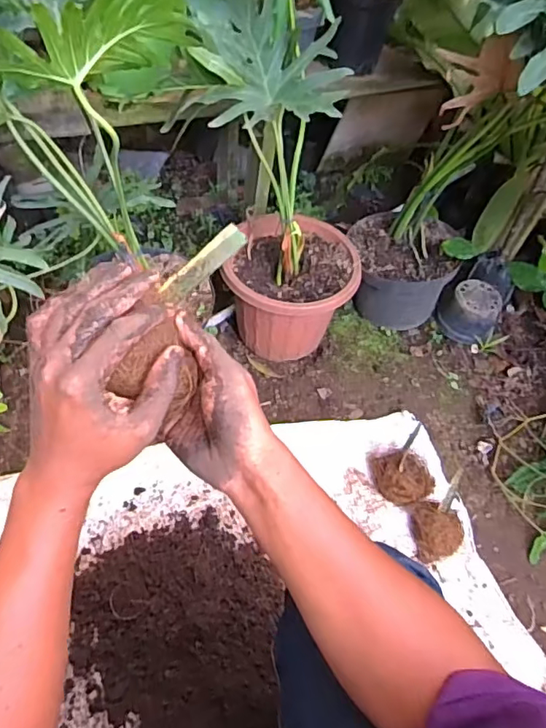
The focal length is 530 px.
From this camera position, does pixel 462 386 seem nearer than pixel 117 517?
No

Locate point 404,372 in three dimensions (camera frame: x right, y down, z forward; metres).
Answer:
(0.309, 0.019, 1.251)

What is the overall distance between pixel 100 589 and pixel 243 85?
0.817 m

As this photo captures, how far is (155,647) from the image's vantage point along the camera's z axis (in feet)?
2.512

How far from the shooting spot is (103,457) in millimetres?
370

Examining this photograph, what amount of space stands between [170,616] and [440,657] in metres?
0.513

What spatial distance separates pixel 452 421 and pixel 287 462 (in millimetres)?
875

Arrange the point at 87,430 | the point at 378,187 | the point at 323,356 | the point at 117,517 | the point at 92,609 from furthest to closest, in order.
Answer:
the point at 378,187, the point at 323,356, the point at 117,517, the point at 92,609, the point at 87,430

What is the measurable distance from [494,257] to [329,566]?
1.221 meters

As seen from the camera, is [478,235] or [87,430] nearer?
[87,430]

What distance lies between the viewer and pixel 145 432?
37.4 cm

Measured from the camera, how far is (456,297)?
1297mm

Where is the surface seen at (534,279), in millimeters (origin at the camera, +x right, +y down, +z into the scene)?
(660, -213, 1336)

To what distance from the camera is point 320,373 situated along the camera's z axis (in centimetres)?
122.5

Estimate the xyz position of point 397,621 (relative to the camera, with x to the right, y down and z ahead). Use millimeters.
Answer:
(88, 182, 377)

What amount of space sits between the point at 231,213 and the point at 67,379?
4.256ft

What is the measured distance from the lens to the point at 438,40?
126.3cm

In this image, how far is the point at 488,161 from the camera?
155.6cm

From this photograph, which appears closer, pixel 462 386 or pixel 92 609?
pixel 92 609

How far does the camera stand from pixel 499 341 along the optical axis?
1353 millimetres

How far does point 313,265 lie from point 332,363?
0.787 ft

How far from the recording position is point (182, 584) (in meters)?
0.822

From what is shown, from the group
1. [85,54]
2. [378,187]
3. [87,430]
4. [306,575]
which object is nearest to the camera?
[87,430]
